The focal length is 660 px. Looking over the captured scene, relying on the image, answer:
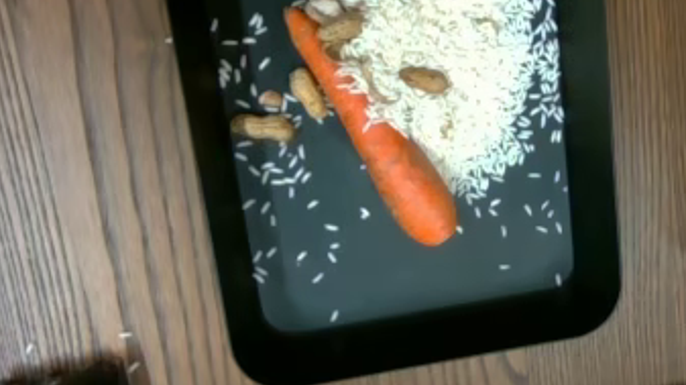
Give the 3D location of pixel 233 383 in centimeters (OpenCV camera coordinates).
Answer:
(-5.5, 9.8, 35.4)

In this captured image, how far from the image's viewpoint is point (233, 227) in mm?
332

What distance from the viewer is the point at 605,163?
1.083 ft

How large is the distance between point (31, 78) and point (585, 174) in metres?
0.268

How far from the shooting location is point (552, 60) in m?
0.319

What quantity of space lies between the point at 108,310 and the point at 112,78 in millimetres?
112

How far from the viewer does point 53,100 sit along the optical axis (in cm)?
32.1

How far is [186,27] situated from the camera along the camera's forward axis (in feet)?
1.021

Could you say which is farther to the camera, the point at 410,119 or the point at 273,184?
the point at 273,184

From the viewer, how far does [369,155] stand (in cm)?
30.8

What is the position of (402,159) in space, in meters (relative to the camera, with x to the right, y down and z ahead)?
(0.028, -0.015, 0.307)

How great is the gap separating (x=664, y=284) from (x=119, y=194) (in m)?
0.288

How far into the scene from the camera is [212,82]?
318 millimetres

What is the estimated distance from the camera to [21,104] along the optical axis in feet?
1.053

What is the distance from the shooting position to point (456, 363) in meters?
0.355

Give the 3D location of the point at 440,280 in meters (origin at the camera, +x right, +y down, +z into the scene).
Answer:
(0.052, 0.046, 0.344)

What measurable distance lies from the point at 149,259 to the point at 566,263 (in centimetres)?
21.2

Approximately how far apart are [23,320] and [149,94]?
12.5 cm

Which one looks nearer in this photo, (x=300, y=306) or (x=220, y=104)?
(x=220, y=104)

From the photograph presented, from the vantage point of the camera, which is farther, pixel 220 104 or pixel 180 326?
pixel 180 326

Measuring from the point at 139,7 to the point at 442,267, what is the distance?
19.1 cm
